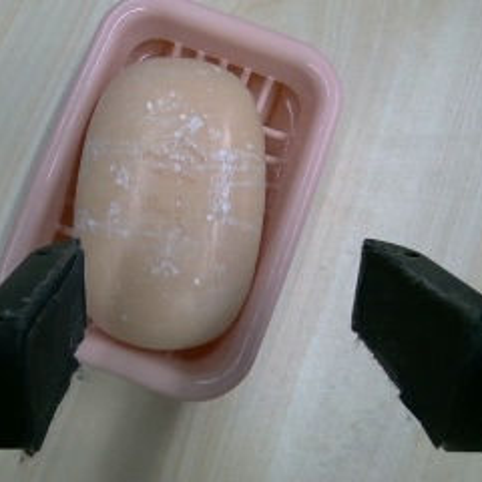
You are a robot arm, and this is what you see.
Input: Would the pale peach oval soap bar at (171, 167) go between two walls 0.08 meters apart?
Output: yes
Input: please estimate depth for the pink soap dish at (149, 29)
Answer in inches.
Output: around 6.0 inches
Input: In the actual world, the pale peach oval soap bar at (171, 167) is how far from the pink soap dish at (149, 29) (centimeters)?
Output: around 6.0 centimeters
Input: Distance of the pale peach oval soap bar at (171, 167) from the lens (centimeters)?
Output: around 12.7 centimeters
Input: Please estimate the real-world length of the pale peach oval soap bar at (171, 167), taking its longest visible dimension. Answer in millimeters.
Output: around 89 millimeters
